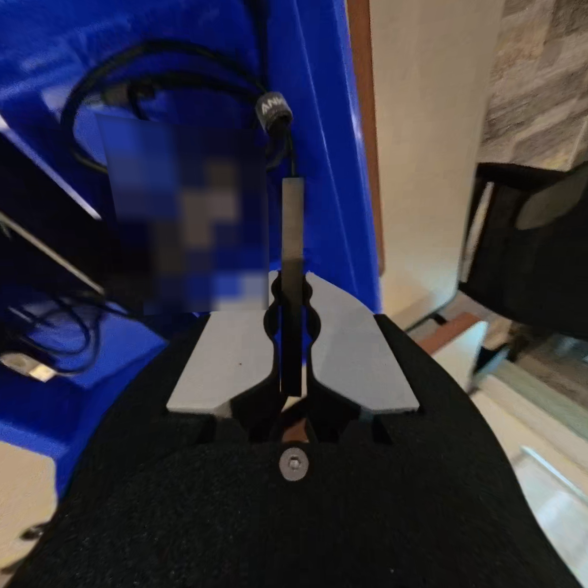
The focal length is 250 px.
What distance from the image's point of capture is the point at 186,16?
0.14m

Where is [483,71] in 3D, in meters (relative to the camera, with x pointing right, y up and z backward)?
(0.200, 0.235, -0.261)

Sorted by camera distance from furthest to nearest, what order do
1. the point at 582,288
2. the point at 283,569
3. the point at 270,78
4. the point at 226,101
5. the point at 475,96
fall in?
1. the point at 582,288
2. the point at 475,96
3. the point at 226,101
4. the point at 270,78
5. the point at 283,569

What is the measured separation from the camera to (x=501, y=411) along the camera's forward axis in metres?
3.12

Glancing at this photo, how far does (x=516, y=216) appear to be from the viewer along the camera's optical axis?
441mm

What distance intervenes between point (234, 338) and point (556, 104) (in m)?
2.23

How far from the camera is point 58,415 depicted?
20.5 centimetres

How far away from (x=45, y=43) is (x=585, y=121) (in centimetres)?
262.6

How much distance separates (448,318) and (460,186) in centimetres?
35.0

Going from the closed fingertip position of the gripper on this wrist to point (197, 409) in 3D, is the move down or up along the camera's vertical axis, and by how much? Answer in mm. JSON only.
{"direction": "down", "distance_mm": 39}

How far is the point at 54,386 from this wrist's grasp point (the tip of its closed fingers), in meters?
0.24

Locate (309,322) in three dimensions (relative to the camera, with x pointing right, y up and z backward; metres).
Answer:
(0.007, -0.012, -0.103)

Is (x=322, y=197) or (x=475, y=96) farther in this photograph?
(x=475, y=96)

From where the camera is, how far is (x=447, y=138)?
0.926ft

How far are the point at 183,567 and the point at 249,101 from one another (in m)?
0.22

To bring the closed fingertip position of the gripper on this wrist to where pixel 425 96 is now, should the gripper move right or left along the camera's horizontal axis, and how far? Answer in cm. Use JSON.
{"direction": "right", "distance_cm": 13.1}

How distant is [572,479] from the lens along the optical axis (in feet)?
8.37

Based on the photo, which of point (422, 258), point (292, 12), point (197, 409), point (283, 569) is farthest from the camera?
point (422, 258)

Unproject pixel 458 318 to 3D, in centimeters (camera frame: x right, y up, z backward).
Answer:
(29.4, -4.5, -44.1)

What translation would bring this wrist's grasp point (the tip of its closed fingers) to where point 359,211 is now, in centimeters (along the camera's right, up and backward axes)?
(4.2, 4.3, -1.5)

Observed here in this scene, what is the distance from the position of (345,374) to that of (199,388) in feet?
0.13

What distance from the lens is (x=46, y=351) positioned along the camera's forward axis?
0.20 metres

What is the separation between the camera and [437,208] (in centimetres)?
33.3

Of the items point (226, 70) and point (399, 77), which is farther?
point (399, 77)

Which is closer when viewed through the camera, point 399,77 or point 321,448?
point 321,448

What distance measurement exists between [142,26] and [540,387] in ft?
14.02

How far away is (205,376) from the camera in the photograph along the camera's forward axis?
0.07m
